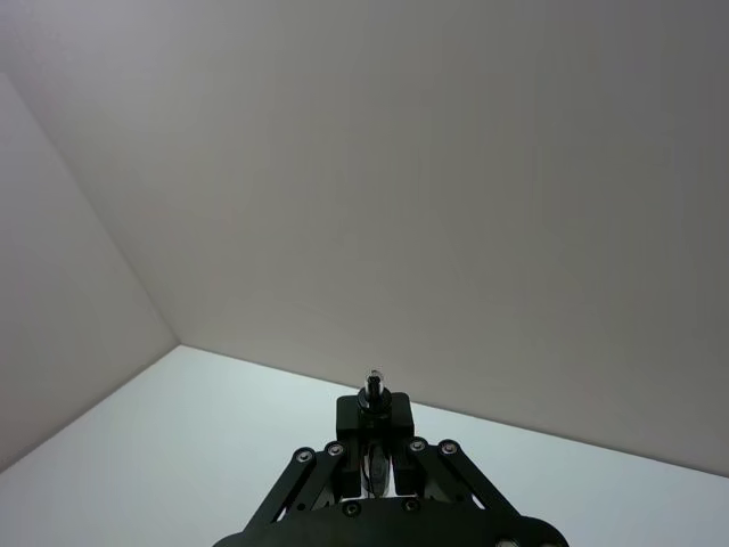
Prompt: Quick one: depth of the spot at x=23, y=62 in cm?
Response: 64.5

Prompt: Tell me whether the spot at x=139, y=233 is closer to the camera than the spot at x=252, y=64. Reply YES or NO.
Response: NO

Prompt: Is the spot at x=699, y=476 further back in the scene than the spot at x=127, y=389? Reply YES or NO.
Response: NO

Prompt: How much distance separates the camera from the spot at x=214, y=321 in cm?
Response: 73.6

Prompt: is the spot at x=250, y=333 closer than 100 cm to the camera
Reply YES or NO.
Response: YES

